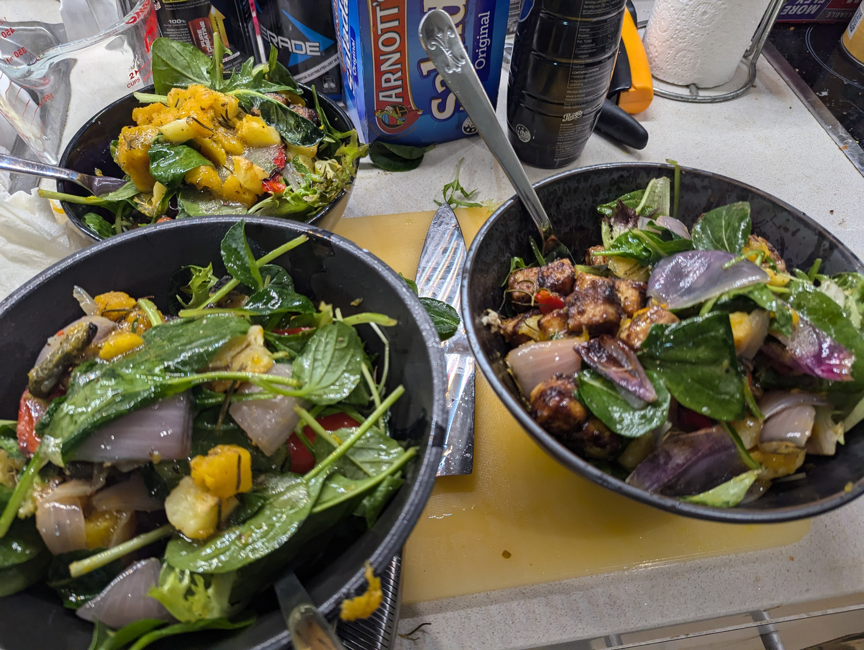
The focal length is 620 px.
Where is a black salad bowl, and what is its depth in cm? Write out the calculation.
Position in the image: (119, 117)
Edges: (62, 156), (357, 164)
Size in pixels = sqrt((357 - 62)^2 + (164 - 156)^2) = 295 px
Physical size: about 17.0 cm
Distance from the camera = focal length * physical size / size in pixels = 620 * 17.0 / 295 = 35.7 cm
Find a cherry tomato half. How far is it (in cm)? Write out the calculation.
Position in the image: (302, 450)
Edges: (291, 462), (344, 414)
Size in pixels = sqrt((344 - 291)^2 + (462 - 414)^2) = 72 px
Physical size: about 2.7 cm
Distance from the camera = focal length * physical size / size in pixels = 620 * 2.7 / 72 = 23.2 cm
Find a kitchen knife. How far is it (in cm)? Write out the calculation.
Position in the image: (455, 348)
Edges: (440, 208), (463, 472)
Size in pixels = sqrt((463 - 440)^2 + (472 - 208)^2) = 265 px
Physical size: about 14.4 cm
Distance from the camera = focal length * physical size / size in pixels = 620 * 14.4 / 265 = 33.7 cm
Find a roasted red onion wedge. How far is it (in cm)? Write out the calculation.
Position in the image: (690, 463)
Edges: (627, 480), (737, 450)
Size in pixels = sqrt((737 - 627)^2 + (480 - 450)^2) = 114 px
Physical size: about 4.5 cm
Distance from the camera = focal length * physical size / size in pixels = 620 * 4.5 / 114 = 24.5 cm
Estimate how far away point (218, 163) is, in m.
0.33
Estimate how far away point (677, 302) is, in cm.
26.9
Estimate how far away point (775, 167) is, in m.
0.46
